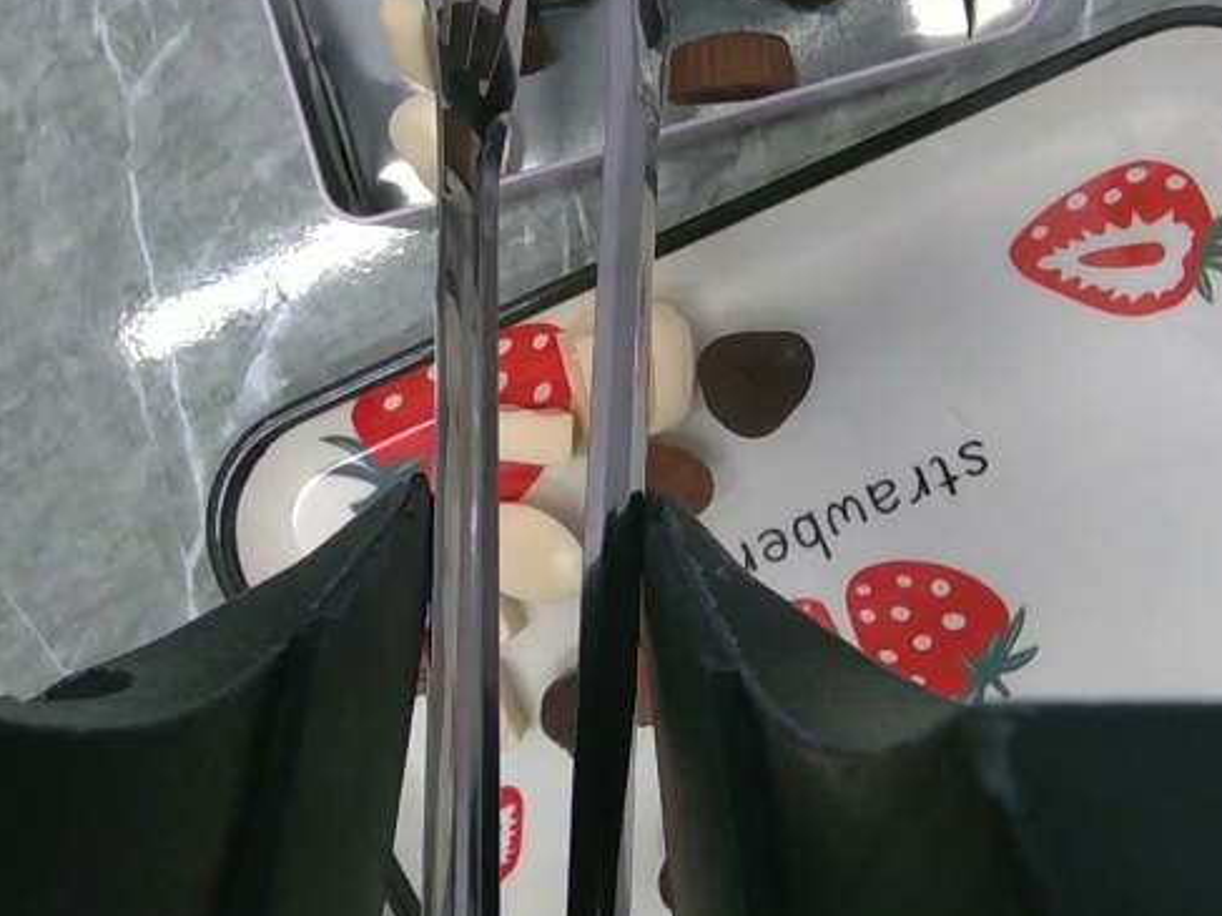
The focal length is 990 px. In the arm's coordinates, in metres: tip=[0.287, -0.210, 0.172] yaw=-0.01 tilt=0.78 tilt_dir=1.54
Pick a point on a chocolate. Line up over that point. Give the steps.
Chocolate: pixel (756, 375)
Spot straight below the gripper: (553, 402)
Gap right in the image ≈ 0.059 m
Gap up in the image ≈ 0.010 m
Image right, in the arm's axes = (cos(yaw), sin(yaw)) = (cos(-0.01), sin(-0.01)) = (1.000, -0.010)
Image up, in the arm's axes = (-sin(yaw), cos(yaw)) = (0.010, 1.000)
Move = gap right × image right + gap up × image up = 0.059 × (1.000, -0.010) + 0.010 × (0.010, 1.000) = (0.059, 0.009) m
New position = tip + move = (0.287, -0.210) + (0.059, 0.009) = (0.346, -0.201) m
Distance to move = √(0.059² + 0.009²) = 0.060 m
Lined up before moving (within 0.02 m)? 0.060 ≥ 0.02, so no
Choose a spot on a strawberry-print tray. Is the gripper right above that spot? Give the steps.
Strawberry-print tray: pixel (1072, 463)
Spot straight below the gripper: (553, 402)
Gap right in the image ≈ 0.162 m
Gap up in the image ≈ -0.019 m
Image right, in the arm's axes = (cos(yaw), sin(yaw)) = (cos(-0.01), sin(-0.01)) = (1.000, -0.010)
Image up, in the arm's axes = (-sin(yaw), cos(yaw)) = (0.010, 1.000)
Move = gap right × image right + gap up × image up = 0.162 × (1.000, -0.010) + (-0.019) × (0.010, 1.000) = (0.162, -0.021) m
New position = tip + move = (0.287, -0.210) + (0.162, -0.021) = (0.449, -0.231) m
Distance to move = √(0.162² + (-0.021)²) = 0.163 m
Lined up (within 0.02 m)? 0.163 ≥ 0.02, so no
